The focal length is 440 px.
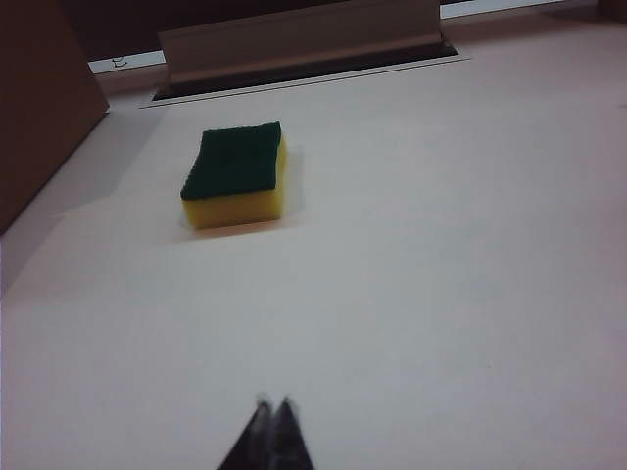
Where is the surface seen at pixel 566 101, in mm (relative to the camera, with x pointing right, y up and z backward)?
(226, 121, -409)

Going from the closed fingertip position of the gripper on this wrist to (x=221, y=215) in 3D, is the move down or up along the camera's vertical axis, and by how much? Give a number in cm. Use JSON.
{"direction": "up", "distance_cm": 5.0}

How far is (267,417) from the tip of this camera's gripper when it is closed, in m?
0.129

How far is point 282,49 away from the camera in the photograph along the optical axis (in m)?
0.608

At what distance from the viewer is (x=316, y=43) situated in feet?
1.982

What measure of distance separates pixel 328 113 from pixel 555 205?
243 mm

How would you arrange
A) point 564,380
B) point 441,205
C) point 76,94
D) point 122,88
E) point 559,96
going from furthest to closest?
1. point 122,88
2. point 76,94
3. point 559,96
4. point 441,205
5. point 564,380

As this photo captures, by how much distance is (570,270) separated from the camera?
256mm

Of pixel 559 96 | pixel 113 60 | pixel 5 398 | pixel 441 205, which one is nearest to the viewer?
pixel 5 398

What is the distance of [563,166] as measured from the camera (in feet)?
1.091

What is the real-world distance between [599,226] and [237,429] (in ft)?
0.802

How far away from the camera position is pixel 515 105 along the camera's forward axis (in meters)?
0.416

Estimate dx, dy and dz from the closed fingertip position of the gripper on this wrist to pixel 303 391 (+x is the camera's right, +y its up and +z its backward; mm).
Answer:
(1, -41, -126)

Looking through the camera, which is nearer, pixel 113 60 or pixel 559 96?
pixel 559 96

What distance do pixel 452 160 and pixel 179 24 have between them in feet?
1.500

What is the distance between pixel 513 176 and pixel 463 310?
0.452 feet

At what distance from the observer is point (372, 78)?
0.514 meters

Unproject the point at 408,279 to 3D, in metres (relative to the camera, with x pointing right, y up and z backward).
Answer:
(0.054, -0.028, -0.268)

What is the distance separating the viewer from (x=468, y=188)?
32.9 cm

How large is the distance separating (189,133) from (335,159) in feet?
0.574

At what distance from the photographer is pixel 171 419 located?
8.64 inches

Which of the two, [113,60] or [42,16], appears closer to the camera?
[42,16]

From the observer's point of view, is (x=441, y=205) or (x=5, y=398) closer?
(x=5, y=398)

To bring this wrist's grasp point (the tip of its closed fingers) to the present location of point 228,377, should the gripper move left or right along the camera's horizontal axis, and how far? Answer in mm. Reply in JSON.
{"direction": "left", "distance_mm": 38}

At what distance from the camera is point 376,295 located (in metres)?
0.262

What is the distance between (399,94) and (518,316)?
303 mm

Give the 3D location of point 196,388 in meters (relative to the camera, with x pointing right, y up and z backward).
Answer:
(-0.063, -0.080, -0.231)
